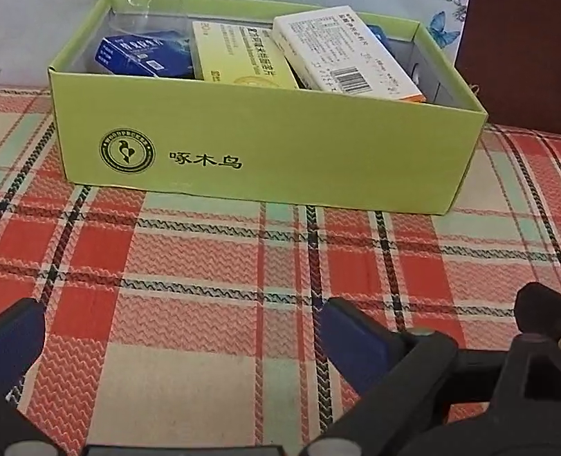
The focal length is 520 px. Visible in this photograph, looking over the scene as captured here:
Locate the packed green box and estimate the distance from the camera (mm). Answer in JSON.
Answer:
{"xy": [272, 154], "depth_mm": 323}

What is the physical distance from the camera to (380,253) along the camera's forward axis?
33.5 centimetres

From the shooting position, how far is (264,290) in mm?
299

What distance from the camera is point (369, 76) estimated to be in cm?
33.6

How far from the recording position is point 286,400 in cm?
25.0

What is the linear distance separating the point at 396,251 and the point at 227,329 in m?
0.129

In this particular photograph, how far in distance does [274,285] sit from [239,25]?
0.237 m

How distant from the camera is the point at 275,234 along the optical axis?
0.333 meters

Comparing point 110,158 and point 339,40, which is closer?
point 110,158

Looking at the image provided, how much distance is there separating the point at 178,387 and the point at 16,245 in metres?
0.138

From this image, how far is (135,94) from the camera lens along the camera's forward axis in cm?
28.8

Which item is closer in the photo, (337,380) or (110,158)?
(337,380)

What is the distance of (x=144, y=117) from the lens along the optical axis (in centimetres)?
30.0

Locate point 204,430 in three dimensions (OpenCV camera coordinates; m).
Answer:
(-0.033, 0.097, 0.231)

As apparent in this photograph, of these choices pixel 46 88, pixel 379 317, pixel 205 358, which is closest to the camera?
pixel 205 358

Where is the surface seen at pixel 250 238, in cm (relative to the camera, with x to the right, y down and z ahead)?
(-1.9, 0.7, 32.7)

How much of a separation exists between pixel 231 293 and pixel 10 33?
32.5 cm

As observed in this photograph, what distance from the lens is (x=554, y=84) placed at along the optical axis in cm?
47.8
